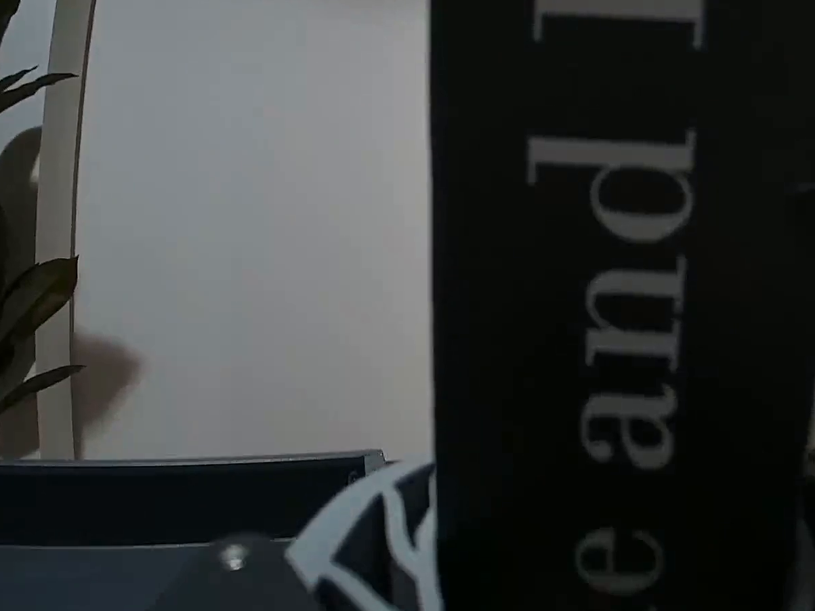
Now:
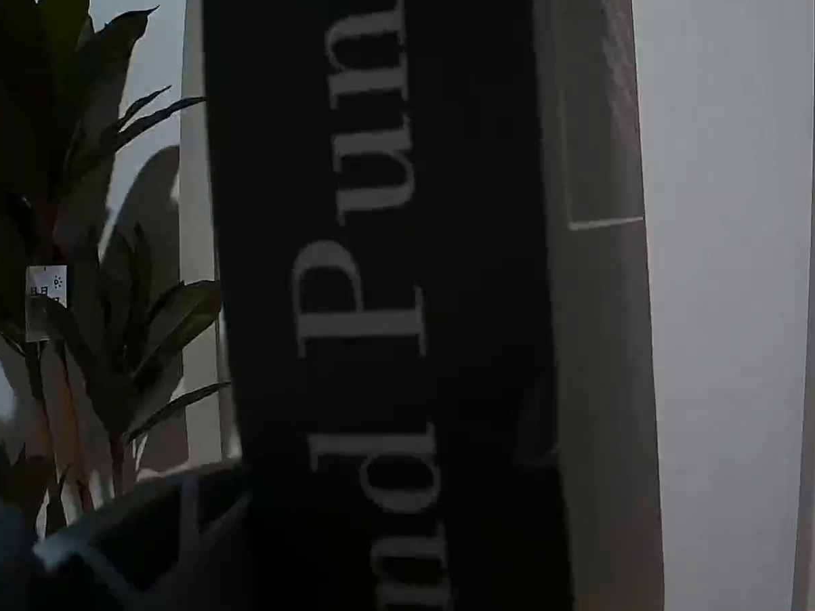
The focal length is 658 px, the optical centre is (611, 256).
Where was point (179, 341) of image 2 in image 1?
[32, 323]
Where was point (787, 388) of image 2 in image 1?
hidden
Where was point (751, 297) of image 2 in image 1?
hidden
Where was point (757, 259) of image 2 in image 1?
hidden
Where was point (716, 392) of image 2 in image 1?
hidden
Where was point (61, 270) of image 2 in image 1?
out of view
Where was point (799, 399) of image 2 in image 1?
hidden
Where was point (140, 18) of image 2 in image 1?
out of view
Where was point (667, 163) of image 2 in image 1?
hidden
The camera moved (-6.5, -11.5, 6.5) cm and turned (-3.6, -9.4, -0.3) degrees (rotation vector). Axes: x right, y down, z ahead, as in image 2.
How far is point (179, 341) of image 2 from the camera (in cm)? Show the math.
In image 1: (32, 323)
Lens distortion: too large to triangulate
Depth ≈ 114.3 cm
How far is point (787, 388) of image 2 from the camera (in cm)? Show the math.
In image 1: hidden, so can't triangulate
Depth ≈ 146.8 cm
